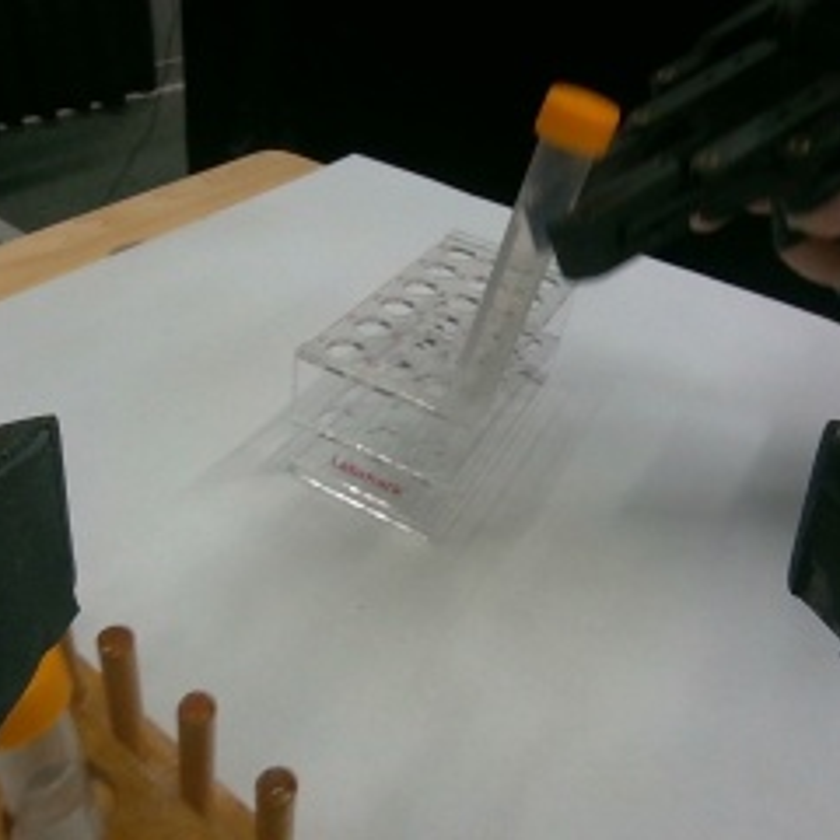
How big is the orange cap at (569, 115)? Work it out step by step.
True size ≈ 2.1 cm
Edge pixels: (542, 105), (614, 134)
Size in the image = sqrt((614 - 542)^2 + (134 - 105)^2) = 78 px
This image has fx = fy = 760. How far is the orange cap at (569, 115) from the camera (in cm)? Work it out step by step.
Depth = focal length * true size / size in the image = 760 * 2.1 / 78 = 20.5 cm
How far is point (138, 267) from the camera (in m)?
0.511
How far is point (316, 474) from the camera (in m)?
0.369
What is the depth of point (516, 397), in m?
0.435
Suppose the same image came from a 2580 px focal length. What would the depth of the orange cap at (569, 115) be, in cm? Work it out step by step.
Depth = focal length * true size / size in the image = 2580 * 2.1 / 78 = 69.5 cm
